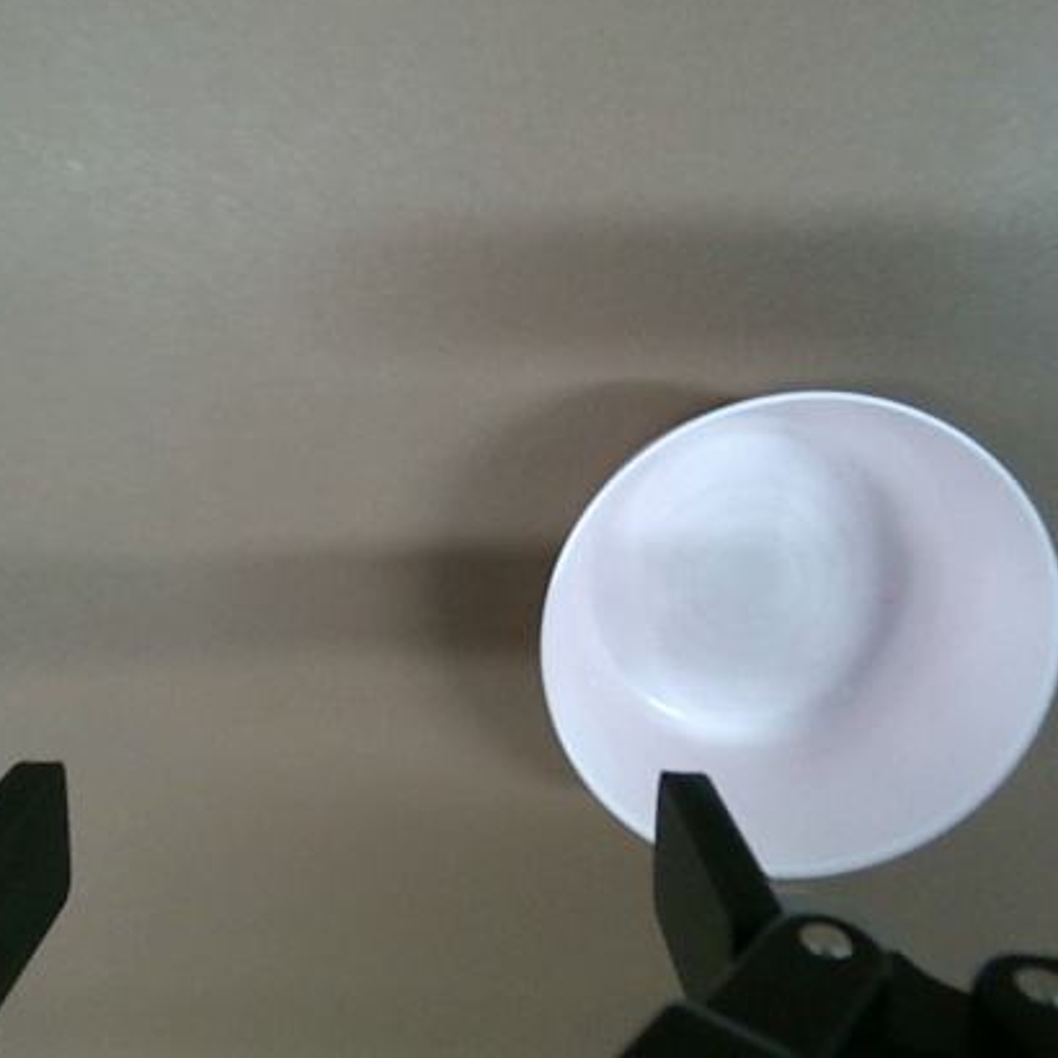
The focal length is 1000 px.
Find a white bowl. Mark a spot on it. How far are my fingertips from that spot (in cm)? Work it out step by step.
Where the fingertips would meet: at (363, 827), depth ≈ 16.4 cm
White bowl: at (806, 607), depth ≈ 26.7 cm
Ahead = object depth - fingertip depth = 26.7 - 16.4 = 10.3 cm
Right of the fingertips ≈ 11.2 cm
Down from the fingertips ≈ -2.0 cm
Straight-line distance = sqrt(ahead^2 + right^2 + down^2) = sqrt(10.3^2 + 11.2^2 + (-2.0)^2) = 15.3 cm
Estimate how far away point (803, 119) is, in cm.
24.6
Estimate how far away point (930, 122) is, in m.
0.246
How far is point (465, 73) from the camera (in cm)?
24.6
